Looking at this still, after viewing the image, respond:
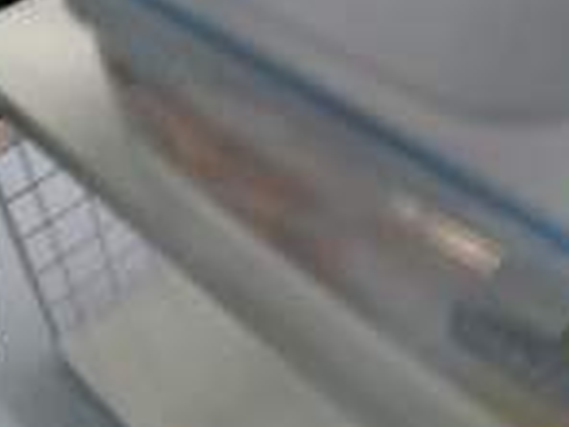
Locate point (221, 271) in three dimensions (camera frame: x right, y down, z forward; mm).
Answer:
(-17, 15, 224)

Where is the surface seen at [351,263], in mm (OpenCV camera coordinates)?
(15, 11, 189)

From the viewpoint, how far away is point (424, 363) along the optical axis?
189mm

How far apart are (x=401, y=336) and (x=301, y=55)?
0.218 ft

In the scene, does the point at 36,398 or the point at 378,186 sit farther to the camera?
the point at 36,398

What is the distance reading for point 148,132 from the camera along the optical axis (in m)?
0.242

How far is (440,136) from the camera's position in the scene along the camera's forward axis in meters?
0.153

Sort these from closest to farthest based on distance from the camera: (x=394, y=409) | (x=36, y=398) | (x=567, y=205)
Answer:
(x=567, y=205) → (x=394, y=409) → (x=36, y=398)

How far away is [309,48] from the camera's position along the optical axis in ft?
0.567

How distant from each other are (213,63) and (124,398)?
278 mm

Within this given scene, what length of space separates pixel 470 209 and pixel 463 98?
0.067ft

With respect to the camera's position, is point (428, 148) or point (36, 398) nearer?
point (428, 148)

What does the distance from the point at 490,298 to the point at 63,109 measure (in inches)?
7.17

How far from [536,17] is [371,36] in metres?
0.035

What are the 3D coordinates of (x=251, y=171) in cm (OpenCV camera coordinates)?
(-0.8, -1.0, 19.9)

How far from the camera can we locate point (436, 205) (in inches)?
5.78

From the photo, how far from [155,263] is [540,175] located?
0.373m

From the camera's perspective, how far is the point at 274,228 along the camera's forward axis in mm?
209

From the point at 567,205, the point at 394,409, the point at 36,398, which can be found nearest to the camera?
the point at 567,205

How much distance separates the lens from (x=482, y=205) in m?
0.142

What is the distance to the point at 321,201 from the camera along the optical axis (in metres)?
0.180

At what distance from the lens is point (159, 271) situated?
0.479m
